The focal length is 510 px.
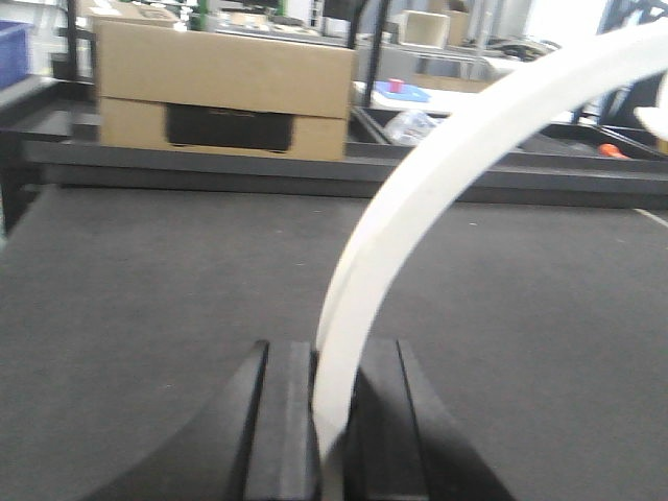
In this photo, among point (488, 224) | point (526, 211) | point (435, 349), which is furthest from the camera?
point (526, 211)

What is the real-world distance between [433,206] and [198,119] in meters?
0.922

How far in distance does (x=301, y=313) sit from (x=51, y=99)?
1.408 meters

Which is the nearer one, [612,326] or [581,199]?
[612,326]

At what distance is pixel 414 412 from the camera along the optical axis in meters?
0.088

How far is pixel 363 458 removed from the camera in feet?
0.257

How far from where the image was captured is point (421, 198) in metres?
0.090

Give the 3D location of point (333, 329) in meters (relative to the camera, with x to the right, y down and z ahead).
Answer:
(0.002, 0.019, 0.094)

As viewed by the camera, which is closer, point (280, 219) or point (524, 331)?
point (524, 331)

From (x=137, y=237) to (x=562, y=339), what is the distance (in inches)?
24.93

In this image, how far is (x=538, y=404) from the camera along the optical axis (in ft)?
1.899

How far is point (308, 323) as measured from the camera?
2.159 ft

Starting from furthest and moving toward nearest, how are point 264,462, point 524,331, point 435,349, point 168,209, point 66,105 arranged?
point 66,105, point 168,209, point 524,331, point 435,349, point 264,462

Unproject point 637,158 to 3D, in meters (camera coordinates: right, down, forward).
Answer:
(1.024, -0.226, 1.691)

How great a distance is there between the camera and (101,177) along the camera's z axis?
0.945 metres

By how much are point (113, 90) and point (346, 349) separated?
3.046ft

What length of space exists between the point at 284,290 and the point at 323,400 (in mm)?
631

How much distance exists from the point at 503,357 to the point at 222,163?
59.5 cm

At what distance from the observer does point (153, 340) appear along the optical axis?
0.591m

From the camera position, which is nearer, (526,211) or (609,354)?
(609,354)

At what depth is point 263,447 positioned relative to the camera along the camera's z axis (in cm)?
8.2

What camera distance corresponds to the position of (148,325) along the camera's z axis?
0.616 m

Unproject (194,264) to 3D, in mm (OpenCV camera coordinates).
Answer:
(-185, 54, 751)
